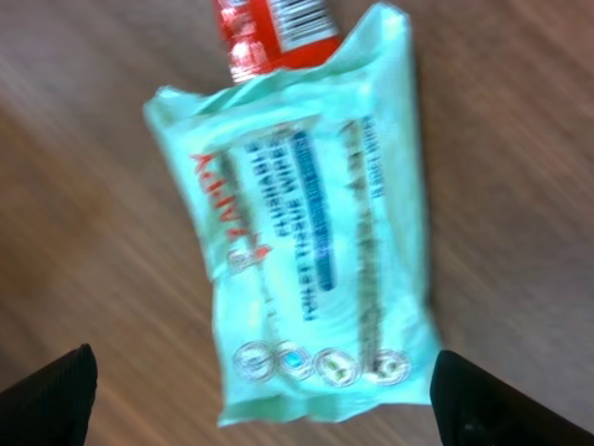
Q: Range to the spot at (131, 24)? Round it.
A: About 0.14 m
Q: Which one is more in the foreground, the spot at (58, 202) or the spot at (334, 258)?
A: The spot at (334, 258)
Q: Checking: how far is the spot at (540, 71) from my camera right now? Round it.
A: About 0.12 m
Q: I need to know: is the spot at (378, 425) nearer the camera than the spot at (178, 27) is?
A: No
Q: So how far is the spot at (58, 202) from the spot at (131, 24)? Round it.
A: About 0.08 m
Q: Distance, the spot at (378, 425) to the spot at (540, 71)? Round it.
A: About 0.14 m
Q: Please tell me the depth of the spot at (201, 83) as seen from the camera. Round it.
A: About 0.14 m
